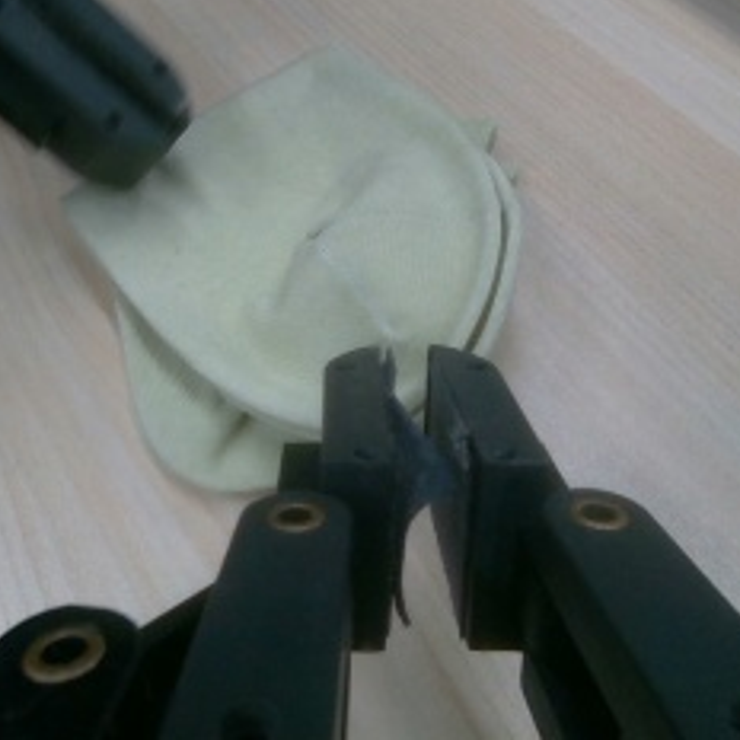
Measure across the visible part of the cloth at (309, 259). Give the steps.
True size ≈ 8.6 cm
Edges: (125, 360), (492, 160)
Size in the image = √((492 - 125)² + (360 - 160)²) = 418 px
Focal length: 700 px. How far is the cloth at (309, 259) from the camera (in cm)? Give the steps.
Distance = focal length · true size / size in the image = 700 · 8.6 / 418 = 14.4 cm
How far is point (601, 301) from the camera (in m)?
0.145
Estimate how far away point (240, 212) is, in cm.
16.0
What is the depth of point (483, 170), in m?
0.135
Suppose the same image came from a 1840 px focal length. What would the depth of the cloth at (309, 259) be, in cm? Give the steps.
Distance = focal length · true size / size in the image = 1840 · 8.6 / 418 = 37.9 cm
